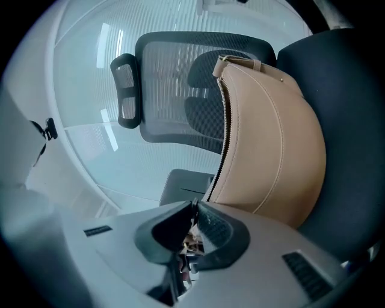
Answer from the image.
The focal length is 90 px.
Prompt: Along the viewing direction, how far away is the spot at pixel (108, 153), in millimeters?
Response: 731 millimeters.

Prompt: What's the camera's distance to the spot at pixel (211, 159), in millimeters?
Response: 709 millimeters.

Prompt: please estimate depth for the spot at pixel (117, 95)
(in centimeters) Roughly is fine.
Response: 37 centimeters.

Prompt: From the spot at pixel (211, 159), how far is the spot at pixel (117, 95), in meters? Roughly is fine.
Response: 0.76 meters.

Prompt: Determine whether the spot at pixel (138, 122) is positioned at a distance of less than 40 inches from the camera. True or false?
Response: True.

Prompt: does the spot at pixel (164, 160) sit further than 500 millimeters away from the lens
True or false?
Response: True.

